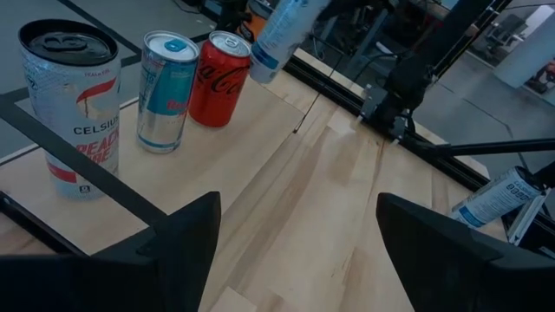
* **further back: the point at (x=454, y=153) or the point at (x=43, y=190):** The point at (x=454, y=153)
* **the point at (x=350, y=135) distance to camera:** 653 millimeters
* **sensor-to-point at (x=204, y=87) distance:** 363 millimeters
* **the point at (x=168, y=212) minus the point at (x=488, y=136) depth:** -3033 millimeters
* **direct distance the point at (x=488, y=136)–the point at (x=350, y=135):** 3572 millimeters
